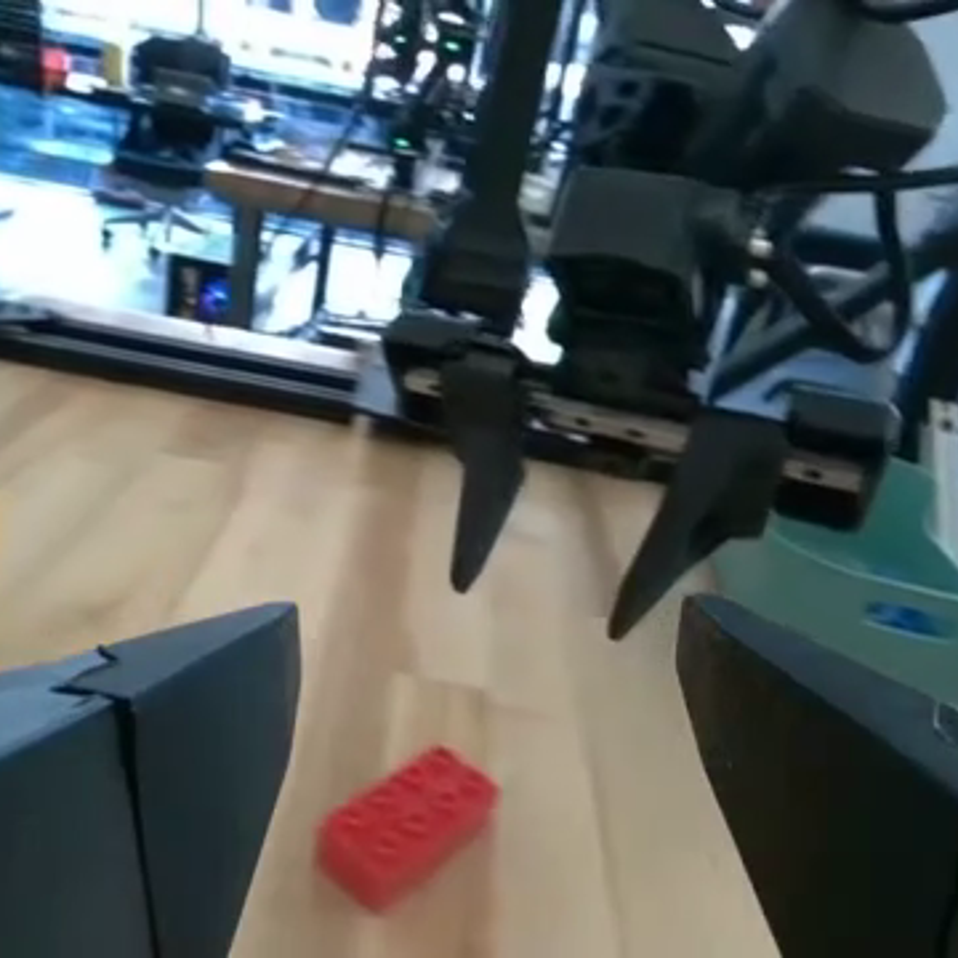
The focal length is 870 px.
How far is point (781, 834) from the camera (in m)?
0.082
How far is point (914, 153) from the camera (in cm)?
27.4
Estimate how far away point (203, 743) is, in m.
0.074
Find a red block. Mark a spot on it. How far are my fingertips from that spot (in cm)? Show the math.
Where the fingertips would meet: pixel (490, 638), depth ≈ 11.0 cm
Red block: pixel (416, 815), depth ≈ 30.5 cm
Ahead = object depth - fingertip depth = 30.5 - 11.0 = 19.5 cm
Right of the fingertips ≈ -0.8 cm
Down from the fingertips ≈ 9.7 cm
Distance = sqrt(ahead^2 + right^2 + down^2) = sqrt(19.5^2 + (-0.8)^2 + 9.7^2) = 21.8 cm
